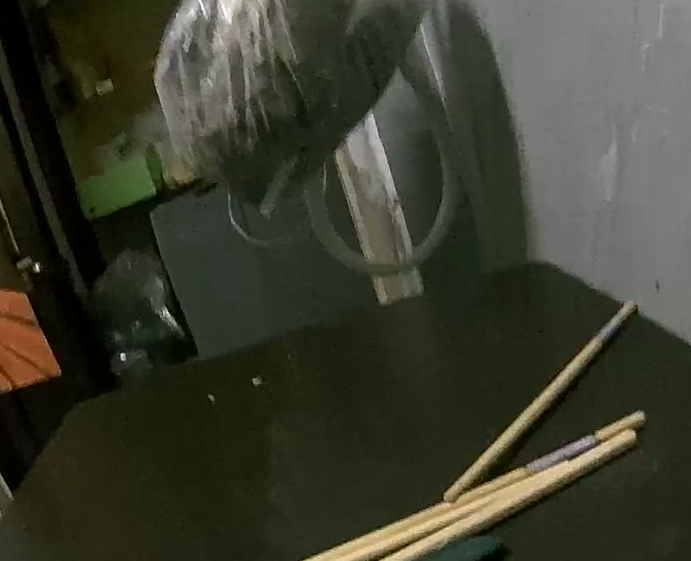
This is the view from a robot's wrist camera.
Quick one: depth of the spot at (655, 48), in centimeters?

29.7 cm

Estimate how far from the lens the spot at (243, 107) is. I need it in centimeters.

51.9 cm

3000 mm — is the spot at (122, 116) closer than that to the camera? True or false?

True

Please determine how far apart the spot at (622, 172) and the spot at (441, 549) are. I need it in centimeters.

27.2 cm

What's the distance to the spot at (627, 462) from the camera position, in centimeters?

25.6 cm

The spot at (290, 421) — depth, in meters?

0.405 m

